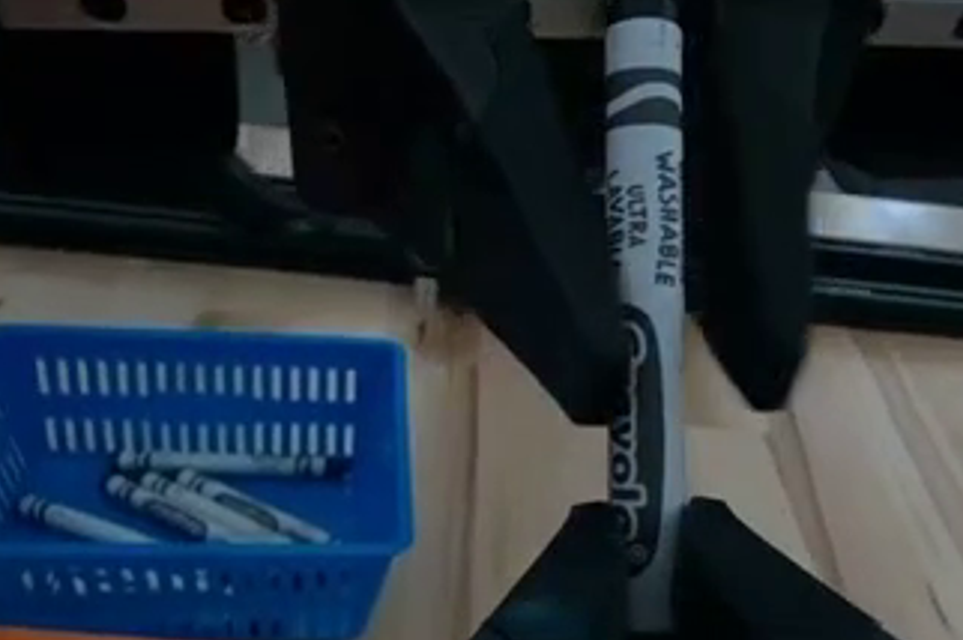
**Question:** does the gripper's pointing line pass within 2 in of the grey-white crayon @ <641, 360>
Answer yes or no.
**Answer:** Yes.

